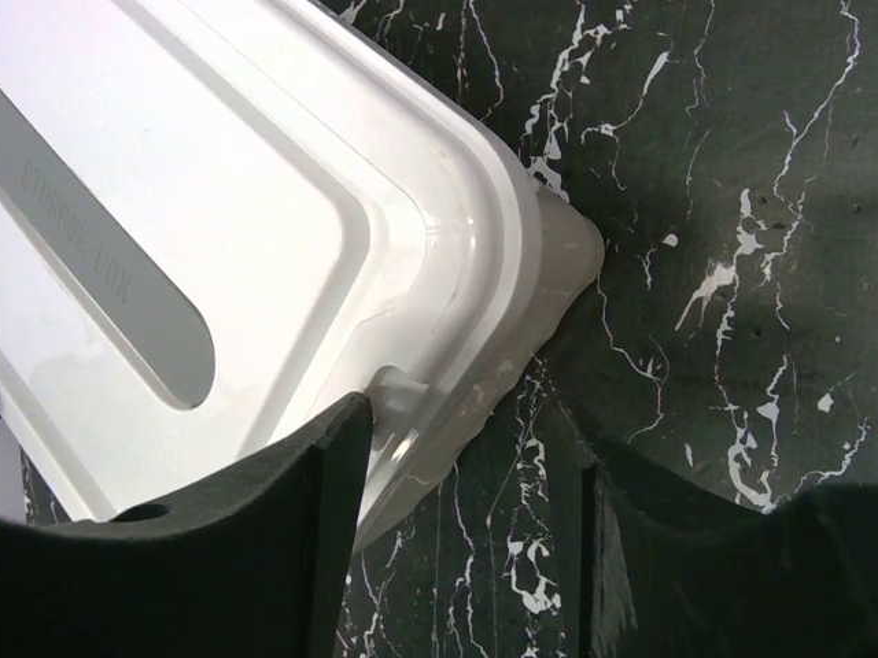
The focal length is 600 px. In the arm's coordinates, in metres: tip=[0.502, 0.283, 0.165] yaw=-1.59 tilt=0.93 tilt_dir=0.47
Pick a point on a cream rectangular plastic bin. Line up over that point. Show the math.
Cream rectangular plastic bin: at (228, 233)
Going straight down, the gripper lands at: (453, 405)
Gap right in the image ~ -0.065 m
Gap up in the image ~ 0.045 m
Image right, in the arm's axes = (cos(yaw), sin(yaw)) = (cos(-1.59), sin(-1.59)) = (-0.019, -1.000)
Image up, in the arm's axes = (-sin(yaw), cos(yaw)) = (1.000, -0.019)
Move = gap right * image right + gap up * image up = -0.065 * (-0.019, -1.000) + 0.045 * (1.000, -0.019) = (0.046, 0.064) m
Goal = tip + move = (0.502, 0.283) + (0.046, 0.064) = (0.548, 0.347) m
Length of the move = sqrt(0.046**2 + 0.064**2) = 0.079 m
Lined up before the move (within 0.02 m)? 0.079 >= 0.02, so no
